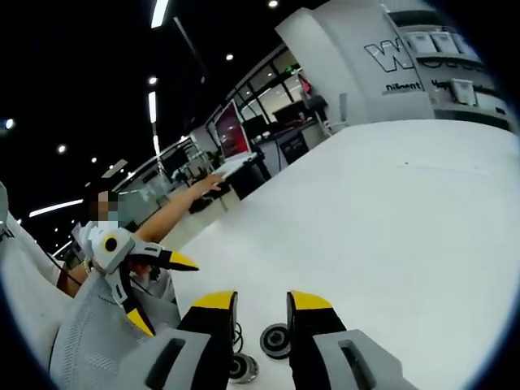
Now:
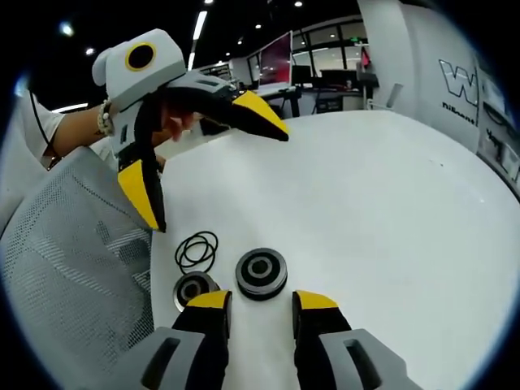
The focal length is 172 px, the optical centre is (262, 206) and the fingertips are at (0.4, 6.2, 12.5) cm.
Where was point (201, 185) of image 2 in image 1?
[211, 279]
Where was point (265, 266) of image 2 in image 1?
[279, 337]
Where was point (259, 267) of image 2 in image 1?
[275, 338]
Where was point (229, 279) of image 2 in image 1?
[257, 350]
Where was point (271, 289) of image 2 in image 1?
[286, 350]
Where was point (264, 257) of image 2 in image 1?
[278, 330]
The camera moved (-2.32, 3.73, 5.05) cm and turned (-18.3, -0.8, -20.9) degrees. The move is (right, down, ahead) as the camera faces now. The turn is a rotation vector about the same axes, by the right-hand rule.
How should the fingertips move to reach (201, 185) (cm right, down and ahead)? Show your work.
Match in image 1: (211, 279)
Lens distortion: too large to triangulate
Estimated depth ≈ 28.3 cm
Right of the camera ≈ -10.6 cm
Down from the camera ≈ -3.7 cm
From the fingertips = (right, down, depth) − fingertips = (-10.6, -3.7, 28.3) − (0.4, 6.2, 12.5) = (-11.0, -9.9, 15.8) cm
Is that point where the fingertips would close? no
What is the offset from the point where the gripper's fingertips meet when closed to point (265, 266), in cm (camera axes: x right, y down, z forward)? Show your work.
Match in image 1: (279, 337)
Lens distortion: too large to triangulate
Estimated depth ≈ 13.1 cm
Right of the camera ≈ 0.2 cm
Down from the camera ≈ 4.8 cm
From the fingertips = (right, down, depth) − fingertips = (0.2, 4.8, 13.1) − (0.4, 6.2, 12.5) = (-0.2, -1.4, 0.6) cm
Is that point where the fingertips would close? maybe
